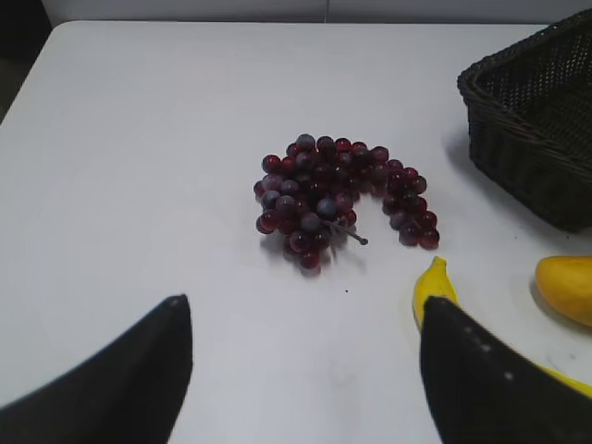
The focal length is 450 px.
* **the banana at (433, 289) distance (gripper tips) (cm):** 27.7
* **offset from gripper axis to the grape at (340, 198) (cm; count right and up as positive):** (+3.5, -6.3)
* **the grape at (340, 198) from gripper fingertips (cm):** 29.9
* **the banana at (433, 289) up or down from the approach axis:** down
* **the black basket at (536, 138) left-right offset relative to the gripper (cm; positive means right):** +19.7
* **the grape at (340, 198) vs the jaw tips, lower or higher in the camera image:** higher
